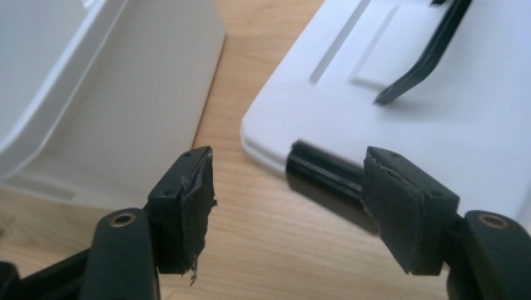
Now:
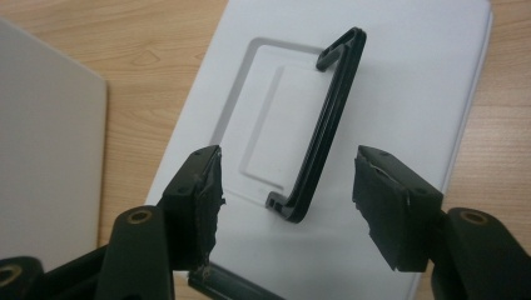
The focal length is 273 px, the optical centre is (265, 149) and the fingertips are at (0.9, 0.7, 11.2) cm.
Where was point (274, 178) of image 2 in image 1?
[385, 79]
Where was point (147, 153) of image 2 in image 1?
[251, 82]
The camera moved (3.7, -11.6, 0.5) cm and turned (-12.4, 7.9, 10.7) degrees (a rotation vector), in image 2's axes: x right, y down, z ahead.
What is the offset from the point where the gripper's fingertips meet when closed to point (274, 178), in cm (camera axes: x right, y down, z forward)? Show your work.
Match in image 1: (385, 79)
Lens distortion: small
Without the rotation = (385, 79) rotated by (12.4, -7.9, -10.7) degrees = (330, -3)
Disparity in y = -3 - 178 = -181 px
Pixels from centre = -3 - 149 = -152 px
Depth = (focal length × move down - pixels from centre × move ahead) / disparity = (273 × (-11.6) - (-152) × 0.5) / (-181) = (-3166.8 - (-76)) / (-181) = -3090.8 / (-181) = 17.1 cm
Right of the camera = (x - centre x) × depth / focal length = (274 - 265) × 17.1 / 273 = 0.6 cm
Down from the camera = (y - centre y) × depth / focal length = (178 - 149) × 17.1 / 273 = 1.8 cm
Offset = (right, down, depth) - fingertips = (0.6, 1.8, 17.1) - (0.9, 0.7, 11.2) = (-0.3, 1.1, 5.9) cm
If I closed now, would that point be between the fingertips? no
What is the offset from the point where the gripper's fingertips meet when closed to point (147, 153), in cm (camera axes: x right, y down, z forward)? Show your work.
Match in image 1: (251, 82)
Lens distortion: small
Without the rotation = (251, 82) rotated by (12.4, -7.9, -10.7) degrees = (191, 21)
Disparity in y = 21 - 153 = -132 px
Pixels from centre = 21 - 149 = -128 px
Depth = (focal length × move down - pixels from centre × move ahead) / disparity = (273 × (-11.6) - (-128) × 0.5) / (-132) = (-3166.8 - (-64)) / (-132) = -3102.8 / (-132) = 23.5 cm
Right of the camera = (x - centre x) × depth / focal length = (147 - 265) × 23.5 / 273 = -10.2 cm
Down from the camera = (y - centre y) × depth / focal length = (153 - 149) × 23.5 / 273 = 0.3 cm
Offset = (right, down, depth) - fingertips = (-10.2, 0.3, 23.5) - (0.9, 0.7, 11.2) = (-11.1, -0.4, 12.3) cm
If I closed now, would that point be between the fingertips? no
